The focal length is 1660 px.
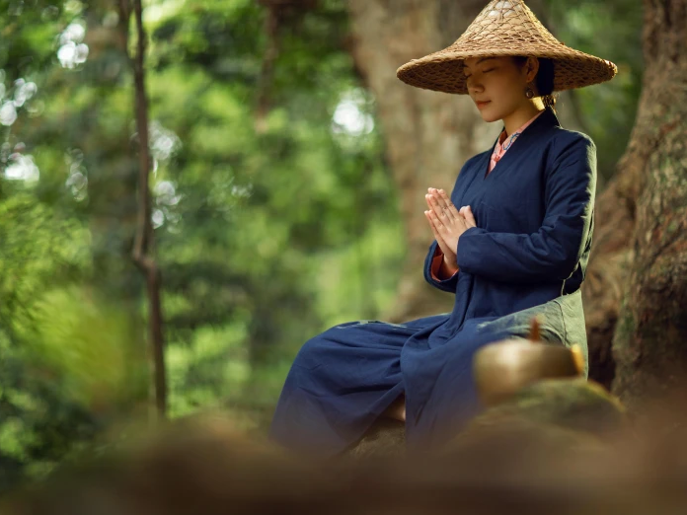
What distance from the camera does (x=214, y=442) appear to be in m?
2.80

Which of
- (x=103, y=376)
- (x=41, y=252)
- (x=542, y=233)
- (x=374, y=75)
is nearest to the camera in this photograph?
(x=542, y=233)

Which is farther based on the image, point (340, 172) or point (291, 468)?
point (340, 172)

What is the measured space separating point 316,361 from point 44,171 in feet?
49.7

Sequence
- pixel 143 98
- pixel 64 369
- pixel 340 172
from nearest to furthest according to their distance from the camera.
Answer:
1. pixel 64 369
2. pixel 143 98
3. pixel 340 172

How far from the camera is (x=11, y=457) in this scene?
12.6m

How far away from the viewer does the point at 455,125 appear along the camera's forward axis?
1542 centimetres

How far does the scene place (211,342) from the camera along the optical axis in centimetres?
3074

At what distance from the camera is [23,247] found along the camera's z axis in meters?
12.9

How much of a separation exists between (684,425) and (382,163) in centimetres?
2003

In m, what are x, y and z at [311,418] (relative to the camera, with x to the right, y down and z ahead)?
(-0.12, 0.59, 6.02)

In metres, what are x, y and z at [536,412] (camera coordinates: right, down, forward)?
(0.49, 0.39, 4.16)

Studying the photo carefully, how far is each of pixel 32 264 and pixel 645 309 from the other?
695 centimetres

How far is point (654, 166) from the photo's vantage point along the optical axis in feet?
27.2

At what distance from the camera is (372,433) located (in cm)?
586

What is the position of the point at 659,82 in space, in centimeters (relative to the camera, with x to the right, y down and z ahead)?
(179, -99, 933)

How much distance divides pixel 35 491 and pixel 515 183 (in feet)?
11.6

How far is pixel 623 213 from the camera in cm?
1001

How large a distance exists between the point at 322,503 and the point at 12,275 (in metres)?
10.6

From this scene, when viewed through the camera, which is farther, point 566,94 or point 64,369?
point 566,94

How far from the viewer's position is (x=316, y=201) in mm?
29958

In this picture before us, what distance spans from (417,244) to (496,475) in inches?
541

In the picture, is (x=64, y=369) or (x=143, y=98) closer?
(x=64, y=369)
